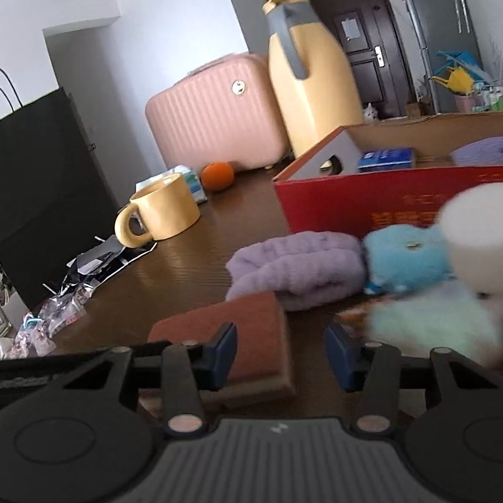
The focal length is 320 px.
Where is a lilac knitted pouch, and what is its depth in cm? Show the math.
Location: (310, 269)
Endpoints: (231, 286), (363, 258)
Size in pixels = √((363 − 231)² + (286 − 258)²) = 135 px
True size ≈ 9.8 cm
Depth = focal length × true size / size in pixels = 320 × 9.8 / 135 = 23.2 cm
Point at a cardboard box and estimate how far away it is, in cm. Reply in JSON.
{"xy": [340, 199], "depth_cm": 27.0}
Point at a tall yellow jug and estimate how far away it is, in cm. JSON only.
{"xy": [312, 76], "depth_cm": 44.4}
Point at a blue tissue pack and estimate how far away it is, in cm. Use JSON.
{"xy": [396, 158], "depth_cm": 39.2}
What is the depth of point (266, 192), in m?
0.512
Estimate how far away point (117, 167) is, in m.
3.831
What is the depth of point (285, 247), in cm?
24.1
